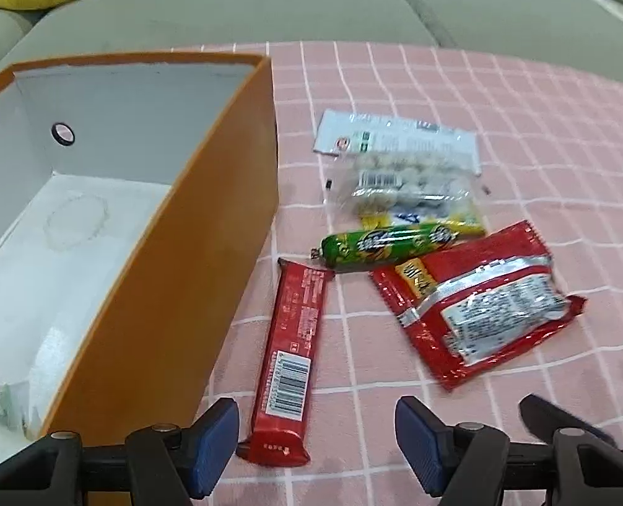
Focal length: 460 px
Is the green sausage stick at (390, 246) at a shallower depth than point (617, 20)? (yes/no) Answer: Yes
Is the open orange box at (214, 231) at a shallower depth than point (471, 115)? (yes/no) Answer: Yes
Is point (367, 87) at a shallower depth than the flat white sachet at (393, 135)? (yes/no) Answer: No
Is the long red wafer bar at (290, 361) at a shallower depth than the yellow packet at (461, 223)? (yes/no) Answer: Yes
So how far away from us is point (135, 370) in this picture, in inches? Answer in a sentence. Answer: Point (135, 370) is at a depth of 6.0 in.
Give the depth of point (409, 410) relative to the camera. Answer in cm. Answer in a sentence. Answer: Seen from the camera, point (409, 410) lies at a depth of 12.2 cm.
